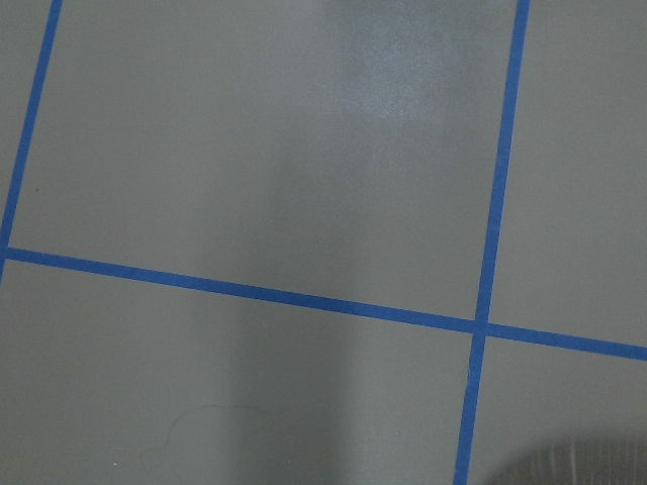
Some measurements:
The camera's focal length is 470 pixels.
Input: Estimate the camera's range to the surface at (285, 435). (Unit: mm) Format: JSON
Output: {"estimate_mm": 367}
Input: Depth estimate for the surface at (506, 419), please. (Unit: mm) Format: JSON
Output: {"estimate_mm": 355}
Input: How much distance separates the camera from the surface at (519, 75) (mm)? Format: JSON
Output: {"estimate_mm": 378}
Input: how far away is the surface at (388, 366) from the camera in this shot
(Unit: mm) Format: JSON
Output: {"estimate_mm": 366}
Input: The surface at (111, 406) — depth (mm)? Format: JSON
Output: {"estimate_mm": 378}
